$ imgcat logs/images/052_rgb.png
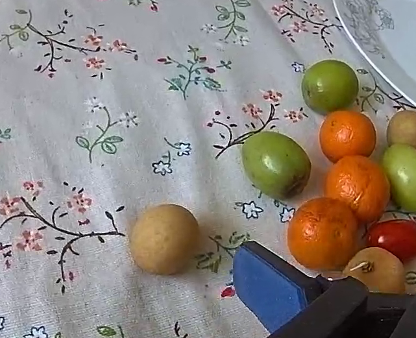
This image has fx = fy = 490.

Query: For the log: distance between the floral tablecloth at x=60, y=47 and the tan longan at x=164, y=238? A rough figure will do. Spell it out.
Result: Fourteen centimetres
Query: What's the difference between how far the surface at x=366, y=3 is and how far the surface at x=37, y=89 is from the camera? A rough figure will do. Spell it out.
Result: Nine centimetres
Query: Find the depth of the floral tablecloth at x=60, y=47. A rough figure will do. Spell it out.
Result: Twenty-six centimetres
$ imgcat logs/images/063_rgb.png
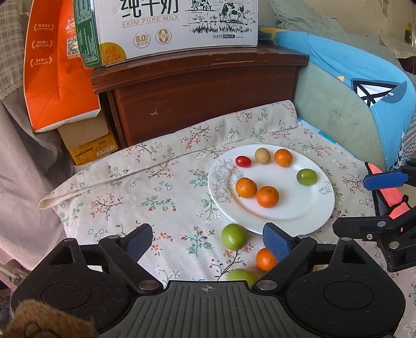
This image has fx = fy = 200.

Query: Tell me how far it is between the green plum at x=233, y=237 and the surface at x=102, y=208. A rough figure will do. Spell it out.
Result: Twenty centimetres
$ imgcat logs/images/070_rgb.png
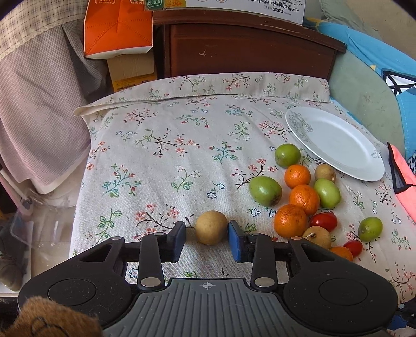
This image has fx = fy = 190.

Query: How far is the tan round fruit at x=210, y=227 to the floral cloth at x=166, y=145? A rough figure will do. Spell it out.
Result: Fourteen centimetres
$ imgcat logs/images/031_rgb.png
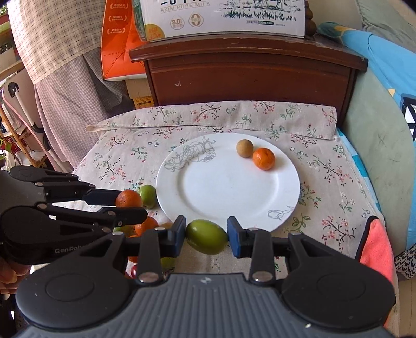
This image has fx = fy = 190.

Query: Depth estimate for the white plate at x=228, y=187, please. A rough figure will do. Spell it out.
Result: Twenty-seven centimetres
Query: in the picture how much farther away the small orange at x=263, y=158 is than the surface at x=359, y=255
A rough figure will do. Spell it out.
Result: Eleven centimetres
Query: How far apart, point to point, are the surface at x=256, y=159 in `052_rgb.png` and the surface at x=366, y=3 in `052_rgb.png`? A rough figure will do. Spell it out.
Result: Nineteen centimetres
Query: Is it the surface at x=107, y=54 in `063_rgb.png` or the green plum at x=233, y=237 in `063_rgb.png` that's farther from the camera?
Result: The surface at x=107, y=54 in `063_rgb.png`
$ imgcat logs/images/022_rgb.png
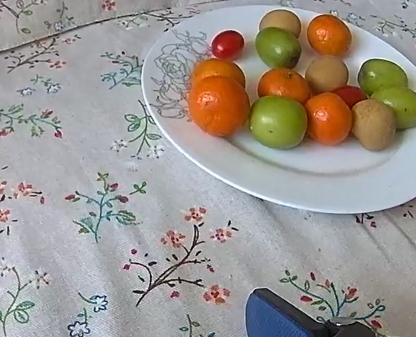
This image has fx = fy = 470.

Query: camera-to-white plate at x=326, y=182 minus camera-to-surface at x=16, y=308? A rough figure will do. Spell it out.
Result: Five centimetres
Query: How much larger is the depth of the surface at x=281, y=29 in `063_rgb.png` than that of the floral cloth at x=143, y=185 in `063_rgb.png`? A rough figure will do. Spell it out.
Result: Fifteen centimetres
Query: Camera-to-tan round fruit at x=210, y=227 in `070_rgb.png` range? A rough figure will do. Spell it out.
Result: Fifteen centimetres
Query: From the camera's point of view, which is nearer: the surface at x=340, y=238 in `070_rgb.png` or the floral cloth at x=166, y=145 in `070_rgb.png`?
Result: The surface at x=340, y=238 in `070_rgb.png`
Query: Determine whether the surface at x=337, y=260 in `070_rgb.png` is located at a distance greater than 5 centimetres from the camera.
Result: Yep
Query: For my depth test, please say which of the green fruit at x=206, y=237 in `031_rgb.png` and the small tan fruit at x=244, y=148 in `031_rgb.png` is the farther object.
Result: The small tan fruit
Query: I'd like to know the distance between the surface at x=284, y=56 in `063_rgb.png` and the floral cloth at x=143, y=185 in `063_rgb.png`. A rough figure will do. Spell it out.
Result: Forty centimetres
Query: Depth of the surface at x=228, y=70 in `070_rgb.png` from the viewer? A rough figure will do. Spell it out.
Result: Thirty-seven centimetres
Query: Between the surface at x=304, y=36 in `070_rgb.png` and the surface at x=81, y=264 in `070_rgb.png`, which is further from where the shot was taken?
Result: The surface at x=304, y=36 in `070_rgb.png`
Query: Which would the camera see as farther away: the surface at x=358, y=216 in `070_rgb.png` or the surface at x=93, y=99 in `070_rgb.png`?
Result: The surface at x=93, y=99 in `070_rgb.png`
